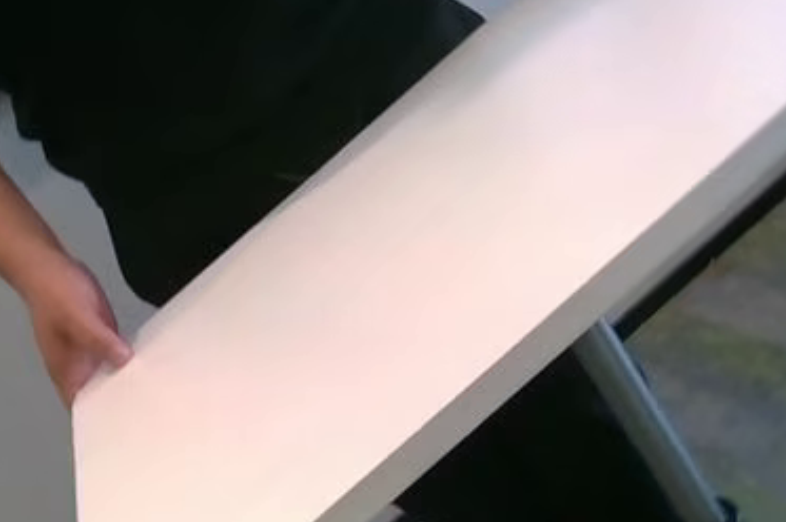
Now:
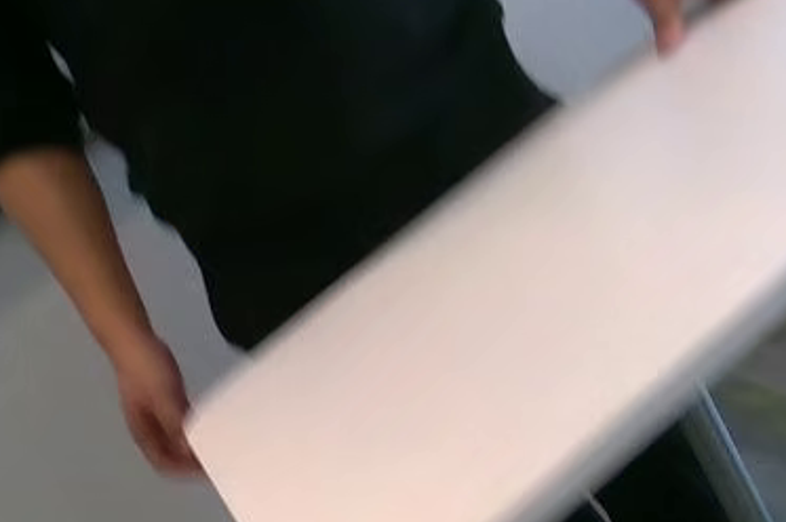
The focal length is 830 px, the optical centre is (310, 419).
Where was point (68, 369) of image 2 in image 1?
out of view
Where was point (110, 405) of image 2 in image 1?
[36, 384]
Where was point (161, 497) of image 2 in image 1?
hidden
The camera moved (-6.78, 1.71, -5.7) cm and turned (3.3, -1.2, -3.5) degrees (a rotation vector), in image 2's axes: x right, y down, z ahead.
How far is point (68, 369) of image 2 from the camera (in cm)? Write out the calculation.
In image 1: out of view, so can't triangulate
Depth ~ 128.8 cm
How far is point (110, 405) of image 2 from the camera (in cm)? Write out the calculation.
In image 1: (36, 384)
Lens distortion: small
With the camera's turn undone = (36, 384) rotated by (-3.3, 1.2, 3.5) degrees = (57, 416)
Disparity in x = 57 - 110 = -53 px
Pixels from centre = 57 - 310 = -253 px
Depth = (focal length * move right - pixels from centre * move ahead) / disparity = (830 * (-6.78) - (-253) * (-5.7)) / (-53) = (-5627.4 - 1442.1) / (-53) = -7069.5 / (-53) = 133.4 cm
